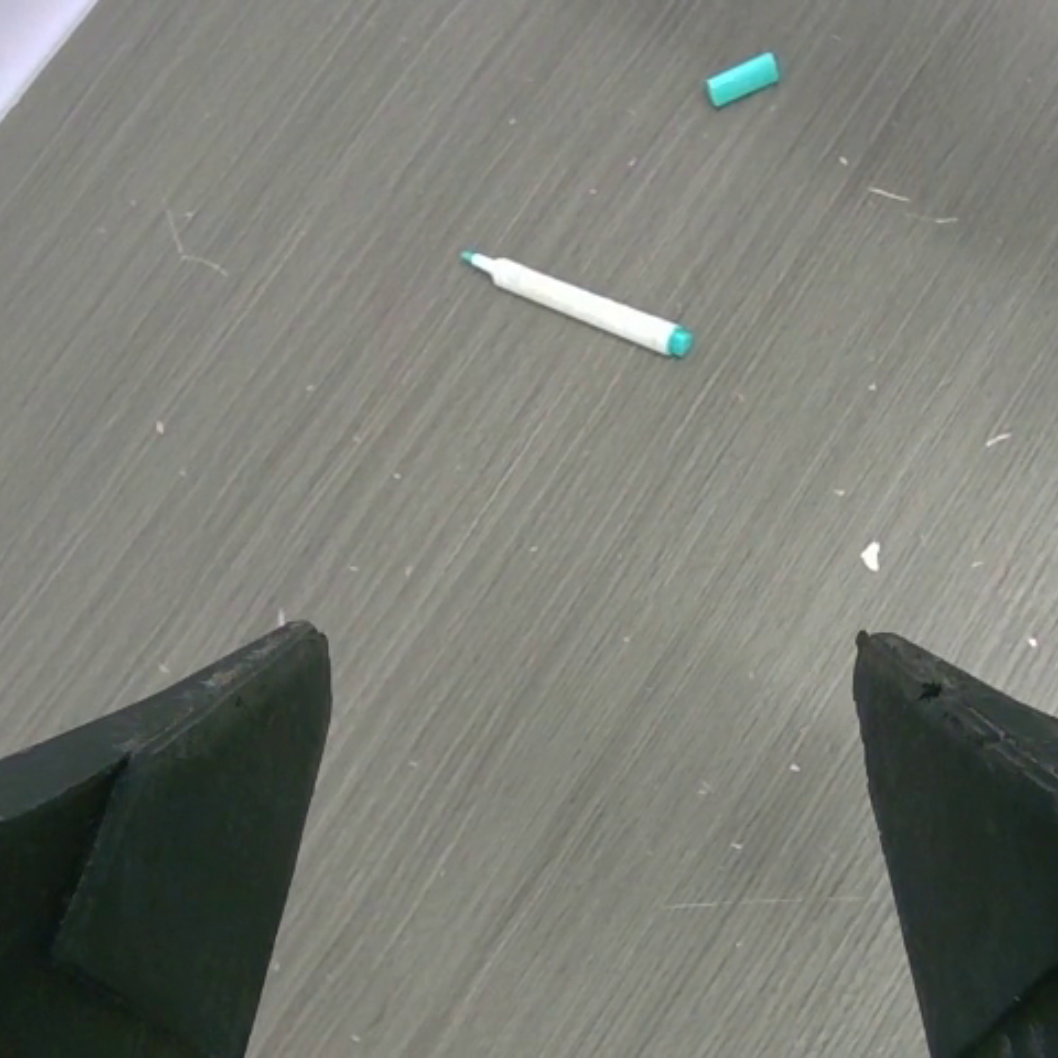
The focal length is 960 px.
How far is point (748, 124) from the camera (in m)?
0.412
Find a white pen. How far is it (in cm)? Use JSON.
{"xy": [576, 303], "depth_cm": 40.0}
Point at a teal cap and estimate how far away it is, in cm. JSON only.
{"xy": [746, 78], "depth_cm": 40.8}
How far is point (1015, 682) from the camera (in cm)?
33.4
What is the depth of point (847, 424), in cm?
36.9
